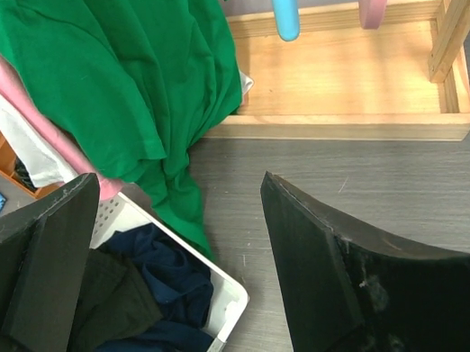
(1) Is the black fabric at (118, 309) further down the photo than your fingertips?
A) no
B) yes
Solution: B
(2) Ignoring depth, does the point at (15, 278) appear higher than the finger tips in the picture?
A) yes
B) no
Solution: B
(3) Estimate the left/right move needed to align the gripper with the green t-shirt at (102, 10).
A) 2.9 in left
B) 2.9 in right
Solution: A
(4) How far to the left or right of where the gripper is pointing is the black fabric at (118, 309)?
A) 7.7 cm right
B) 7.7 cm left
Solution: B
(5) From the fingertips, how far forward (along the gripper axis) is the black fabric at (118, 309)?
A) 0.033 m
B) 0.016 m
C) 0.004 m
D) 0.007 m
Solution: A
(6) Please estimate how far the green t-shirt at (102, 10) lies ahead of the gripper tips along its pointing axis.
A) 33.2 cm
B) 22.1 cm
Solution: B
